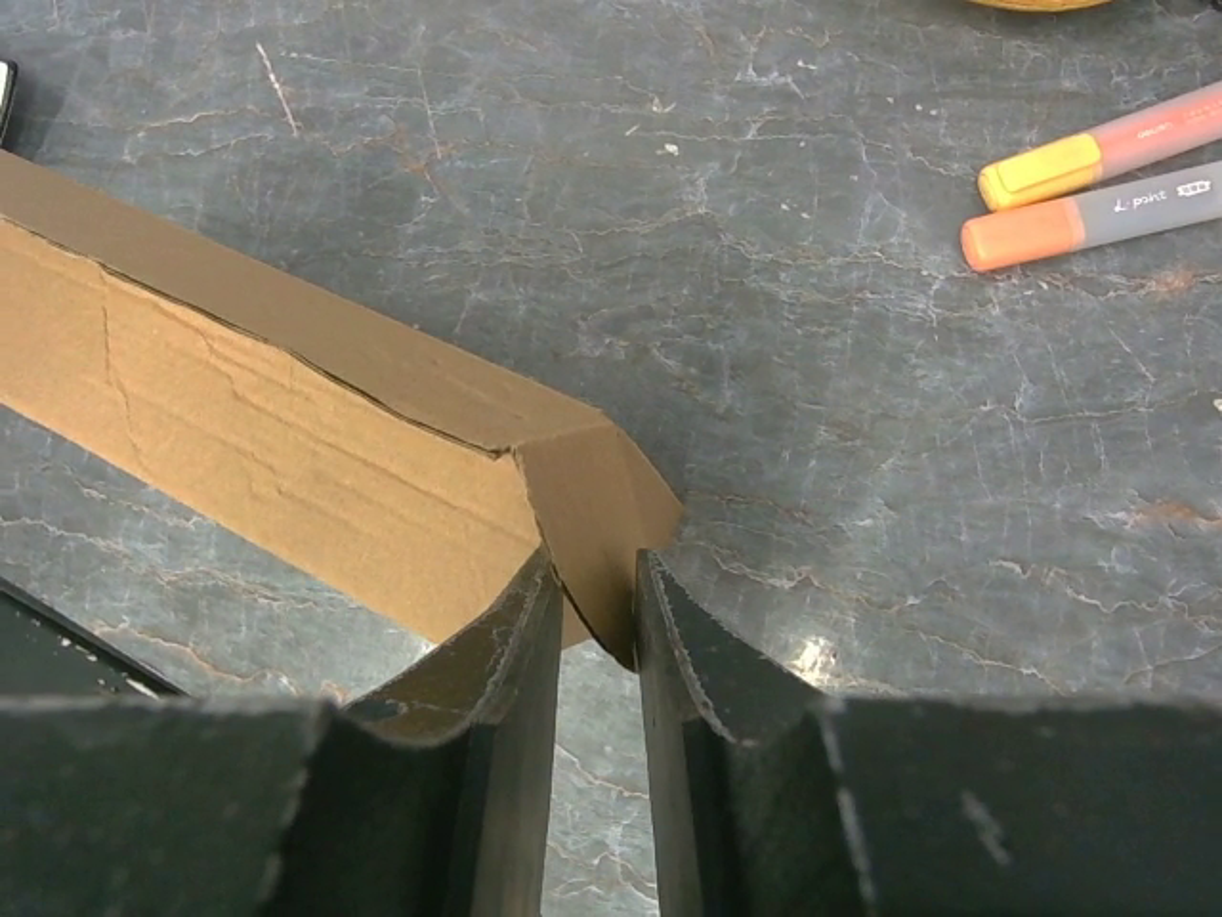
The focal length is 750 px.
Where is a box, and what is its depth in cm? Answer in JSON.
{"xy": [392, 463], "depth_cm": 16.8}
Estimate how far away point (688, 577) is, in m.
0.34
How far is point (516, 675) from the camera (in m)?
0.09
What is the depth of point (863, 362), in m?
0.34
